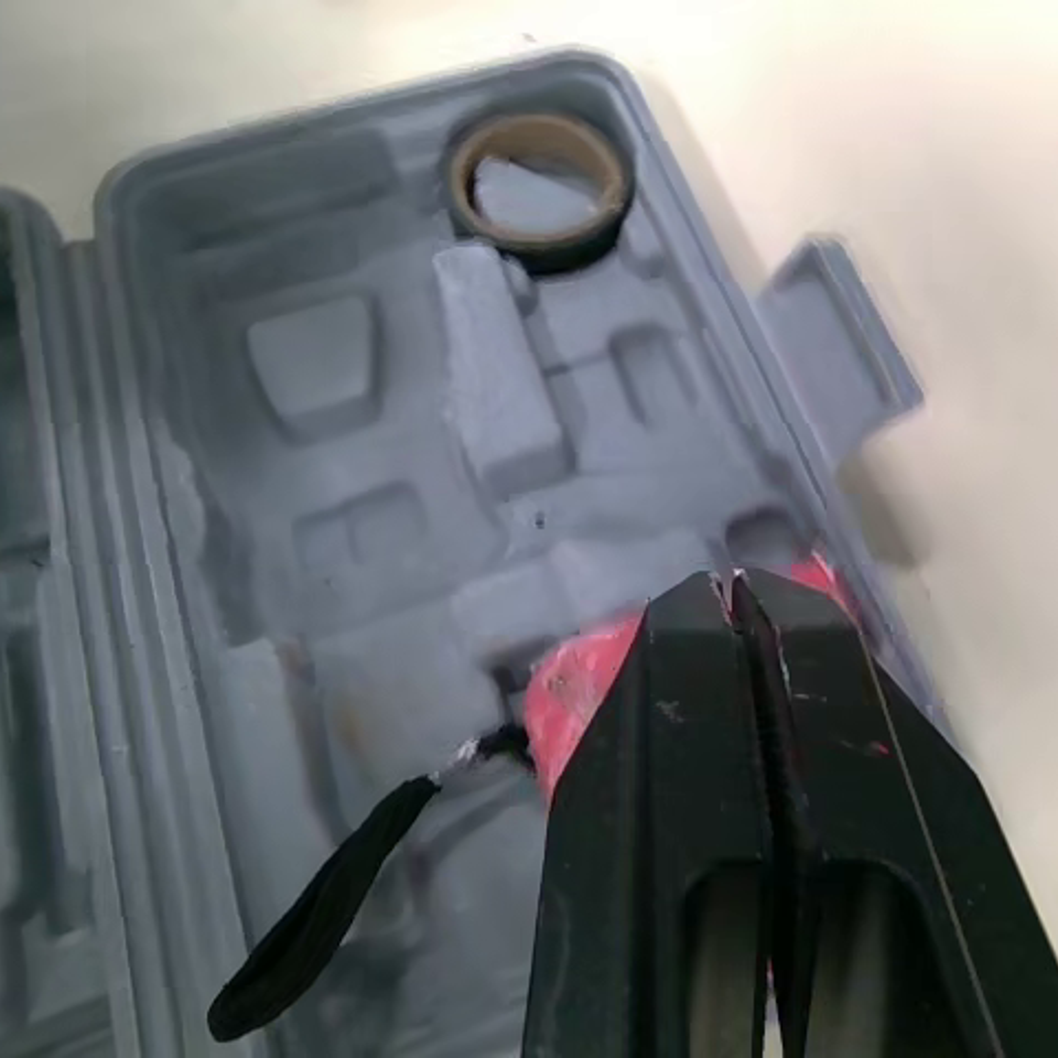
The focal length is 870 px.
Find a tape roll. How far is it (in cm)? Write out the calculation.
Position in the image: (565, 142)
Edges: (450, 195), (631, 195)
Size in the image = 631 - 450 = 181 px
True size ≈ 4.0 cm
Depth = focal length * true size / size in the image = 870 * 4.0 / 181 = 19.2 cm
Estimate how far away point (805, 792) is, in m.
0.061
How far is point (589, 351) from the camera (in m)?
0.182
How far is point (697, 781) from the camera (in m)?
0.062
